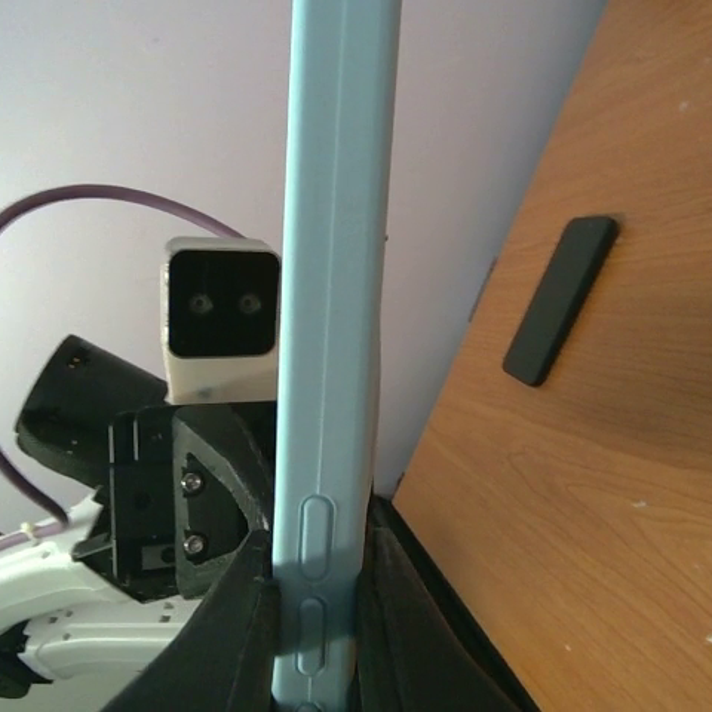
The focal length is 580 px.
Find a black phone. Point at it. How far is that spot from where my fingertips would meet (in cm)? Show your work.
Where the fingertips would meet: at (319, 551), depth ≈ 9.6 cm
Black phone: at (586, 241), depth ≈ 46.6 cm
Forward = object depth - fingertip depth = 46.6 - 9.6 = 37.0 cm
Right of the fingertips ≈ 22.1 cm
Down from the fingertips ≈ -12.3 cm
Distance = √(forward² + right² + down²) = √(37.0² + 22.1² + (-12.3)²) = 44.8 cm
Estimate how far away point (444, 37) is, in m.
0.694
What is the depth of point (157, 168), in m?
0.651
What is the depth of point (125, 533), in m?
0.216
